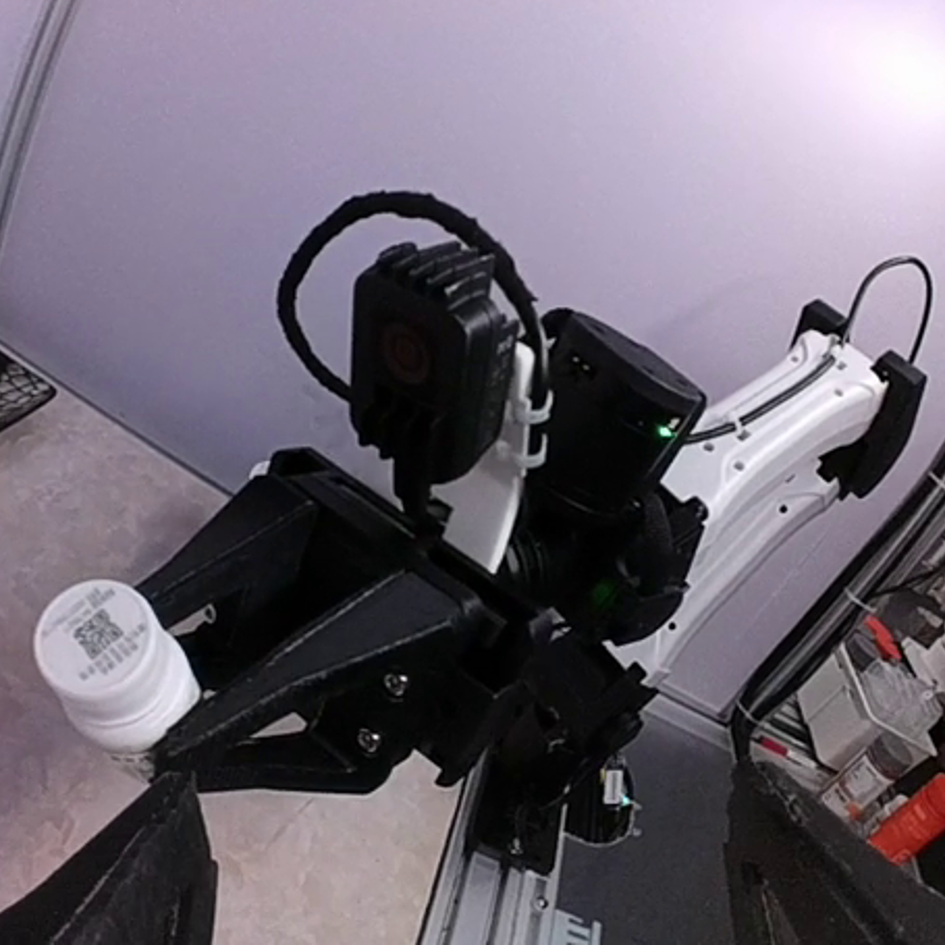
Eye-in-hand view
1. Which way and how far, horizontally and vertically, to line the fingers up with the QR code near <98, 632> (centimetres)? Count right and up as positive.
(-7.0, 0.0)
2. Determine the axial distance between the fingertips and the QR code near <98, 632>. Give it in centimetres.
3.5
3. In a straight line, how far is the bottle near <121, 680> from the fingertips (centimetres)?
7.0
